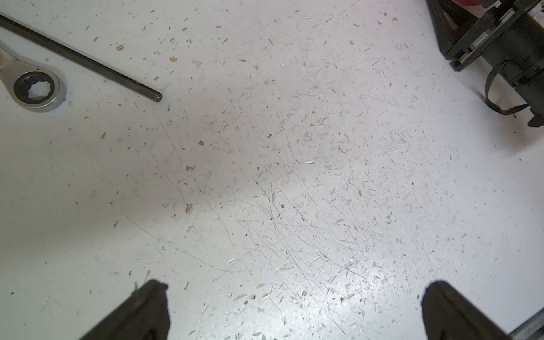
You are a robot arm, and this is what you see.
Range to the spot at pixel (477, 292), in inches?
It's roughly 11.6 in from the lens.
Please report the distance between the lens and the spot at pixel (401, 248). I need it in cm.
Depth: 28.3 cm.
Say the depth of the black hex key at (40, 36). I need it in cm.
About 23.0 cm.
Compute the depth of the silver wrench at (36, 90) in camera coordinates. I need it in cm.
I'd say 23.4 cm.
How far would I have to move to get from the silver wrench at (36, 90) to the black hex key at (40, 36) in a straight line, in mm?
I get 42 mm.
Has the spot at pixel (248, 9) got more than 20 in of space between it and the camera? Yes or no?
No
